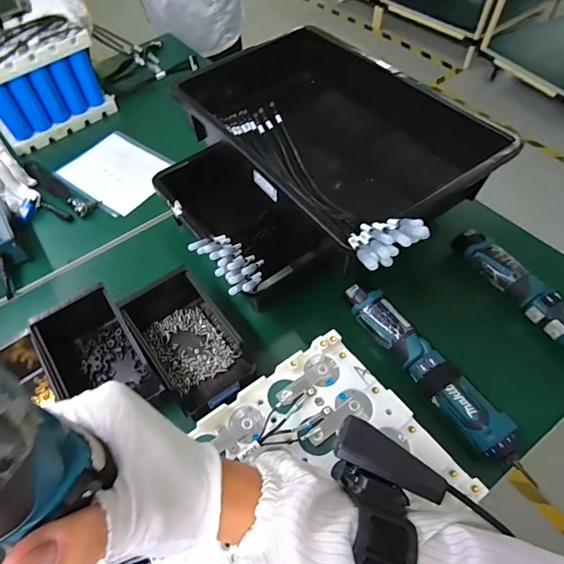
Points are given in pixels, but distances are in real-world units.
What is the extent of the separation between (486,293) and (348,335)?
207 millimetres

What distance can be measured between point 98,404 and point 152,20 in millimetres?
1424

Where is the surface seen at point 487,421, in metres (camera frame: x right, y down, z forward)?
(0.222, 0.153, 0.440)

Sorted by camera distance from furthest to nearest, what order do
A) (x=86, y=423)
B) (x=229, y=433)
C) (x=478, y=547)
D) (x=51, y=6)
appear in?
(x=51, y=6), (x=229, y=433), (x=478, y=547), (x=86, y=423)

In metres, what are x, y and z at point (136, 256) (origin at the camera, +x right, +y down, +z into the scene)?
(-0.251, -0.041, 0.655)

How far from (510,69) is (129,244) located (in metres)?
2.215

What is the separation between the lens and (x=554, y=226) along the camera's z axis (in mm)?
1777

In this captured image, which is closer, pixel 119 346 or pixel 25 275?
pixel 119 346

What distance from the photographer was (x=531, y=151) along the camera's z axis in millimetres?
1837

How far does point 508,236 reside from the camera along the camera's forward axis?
0.660 m

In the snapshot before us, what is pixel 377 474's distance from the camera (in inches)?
9.74

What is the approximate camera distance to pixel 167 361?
51.3cm

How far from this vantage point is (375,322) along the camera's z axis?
0.524 meters

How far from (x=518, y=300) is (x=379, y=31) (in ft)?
8.212

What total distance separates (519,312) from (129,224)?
0.611m

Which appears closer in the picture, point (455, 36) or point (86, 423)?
point (86, 423)

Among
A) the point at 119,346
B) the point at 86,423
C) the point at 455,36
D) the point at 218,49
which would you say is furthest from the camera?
the point at 455,36

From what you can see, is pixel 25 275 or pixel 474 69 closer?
pixel 25 275

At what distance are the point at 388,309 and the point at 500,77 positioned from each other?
2.212 meters

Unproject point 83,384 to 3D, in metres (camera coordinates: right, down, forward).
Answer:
(-0.254, 0.131, 0.472)

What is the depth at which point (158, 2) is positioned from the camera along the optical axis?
1209mm

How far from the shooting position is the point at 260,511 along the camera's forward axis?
207 mm

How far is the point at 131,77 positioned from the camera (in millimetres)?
921
